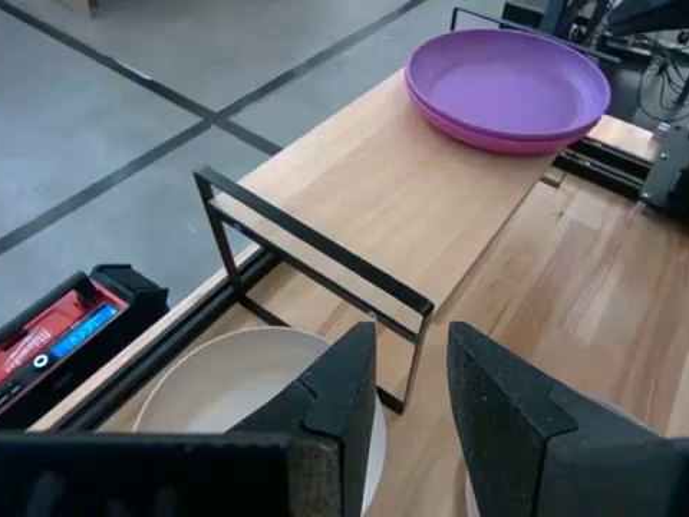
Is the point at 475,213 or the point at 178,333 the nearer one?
the point at 475,213

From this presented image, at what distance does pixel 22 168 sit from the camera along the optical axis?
197.1 cm

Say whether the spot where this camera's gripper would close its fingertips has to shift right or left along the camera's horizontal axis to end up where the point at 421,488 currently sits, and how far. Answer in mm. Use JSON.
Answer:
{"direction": "right", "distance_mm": 46}

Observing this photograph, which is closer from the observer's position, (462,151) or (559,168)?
(462,151)

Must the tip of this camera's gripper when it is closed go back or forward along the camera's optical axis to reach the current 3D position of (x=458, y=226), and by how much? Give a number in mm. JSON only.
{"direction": "forward", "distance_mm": 253}

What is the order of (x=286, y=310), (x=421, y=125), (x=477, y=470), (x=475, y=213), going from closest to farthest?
(x=477, y=470) → (x=475, y=213) → (x=421, y=125) → (x=286, y=310)

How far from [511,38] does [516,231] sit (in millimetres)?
223

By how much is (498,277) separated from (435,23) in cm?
292.1

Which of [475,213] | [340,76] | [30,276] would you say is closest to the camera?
[475,213]

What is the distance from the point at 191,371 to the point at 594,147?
606mm

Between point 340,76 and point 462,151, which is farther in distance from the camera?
point 340,76

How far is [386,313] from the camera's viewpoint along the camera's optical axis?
0.308 m

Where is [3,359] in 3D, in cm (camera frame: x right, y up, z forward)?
(-66.9, -19.9, 95.0)

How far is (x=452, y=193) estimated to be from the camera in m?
0.386

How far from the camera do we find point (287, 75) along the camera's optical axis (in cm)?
250.1

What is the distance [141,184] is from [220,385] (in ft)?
5.564

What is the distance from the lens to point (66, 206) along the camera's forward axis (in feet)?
6.022

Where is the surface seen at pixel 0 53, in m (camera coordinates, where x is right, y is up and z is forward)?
(-1.815, 1.085, 2.573)

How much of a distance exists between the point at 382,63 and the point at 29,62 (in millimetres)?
1864

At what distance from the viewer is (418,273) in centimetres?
33.1

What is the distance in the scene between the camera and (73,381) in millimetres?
1002

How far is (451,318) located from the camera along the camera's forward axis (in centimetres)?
48.1

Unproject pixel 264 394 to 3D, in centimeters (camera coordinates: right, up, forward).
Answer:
(-7.2, -12.3, 42.6)

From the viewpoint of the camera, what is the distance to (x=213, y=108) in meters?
2.280

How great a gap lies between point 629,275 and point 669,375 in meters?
0.128

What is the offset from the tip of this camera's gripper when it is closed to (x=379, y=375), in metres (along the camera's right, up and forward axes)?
(0.017, -0.091, 0.330)

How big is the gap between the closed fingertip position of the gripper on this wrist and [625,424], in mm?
53
